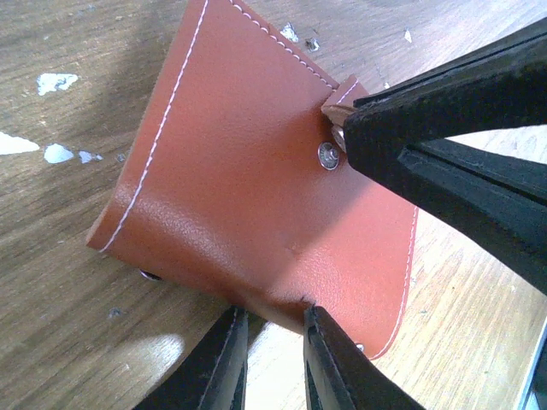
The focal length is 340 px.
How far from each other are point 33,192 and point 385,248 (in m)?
0.101

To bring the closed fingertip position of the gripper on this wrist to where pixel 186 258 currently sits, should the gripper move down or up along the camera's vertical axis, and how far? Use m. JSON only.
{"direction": "up", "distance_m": 0.023}

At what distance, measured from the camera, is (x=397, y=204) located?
0.398 ft

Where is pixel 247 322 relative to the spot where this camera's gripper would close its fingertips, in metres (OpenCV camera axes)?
(-0.008, -0.002, -0.002)

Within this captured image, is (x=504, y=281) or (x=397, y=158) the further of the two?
(x=504, y=281)

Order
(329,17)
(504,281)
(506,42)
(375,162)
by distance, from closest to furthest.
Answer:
(506,42) → (375,162) → (329,17) → (504,281)

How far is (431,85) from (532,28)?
2.0cm

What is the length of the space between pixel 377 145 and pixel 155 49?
62mm

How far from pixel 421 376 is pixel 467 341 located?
0.153 ft

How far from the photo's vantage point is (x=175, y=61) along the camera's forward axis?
2.86 inches

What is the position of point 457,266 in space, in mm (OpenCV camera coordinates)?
(100, 31, 179)

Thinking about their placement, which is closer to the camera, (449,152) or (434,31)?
(449,152)

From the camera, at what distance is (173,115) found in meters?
0.071

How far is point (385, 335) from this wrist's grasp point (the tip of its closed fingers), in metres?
0.042

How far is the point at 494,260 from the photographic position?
208 mm

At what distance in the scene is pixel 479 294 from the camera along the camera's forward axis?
0.636ft

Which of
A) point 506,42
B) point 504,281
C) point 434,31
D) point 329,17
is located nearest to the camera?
point 506,42

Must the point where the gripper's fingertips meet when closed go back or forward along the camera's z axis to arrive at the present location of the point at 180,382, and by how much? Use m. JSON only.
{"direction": "back", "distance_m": 0.037}

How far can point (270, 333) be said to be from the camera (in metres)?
0.106

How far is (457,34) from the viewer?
0.190 metres

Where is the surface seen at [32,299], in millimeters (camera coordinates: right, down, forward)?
(-50, 19, 70)

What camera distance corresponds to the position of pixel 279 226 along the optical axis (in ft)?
0.284

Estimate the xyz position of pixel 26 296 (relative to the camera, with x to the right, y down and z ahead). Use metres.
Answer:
(-0.051, 0.018, 0.069)

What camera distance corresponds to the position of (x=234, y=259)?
78 mm

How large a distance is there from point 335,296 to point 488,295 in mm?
155

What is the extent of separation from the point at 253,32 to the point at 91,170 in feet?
0.174

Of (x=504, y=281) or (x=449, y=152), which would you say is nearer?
(x=449, y=152)
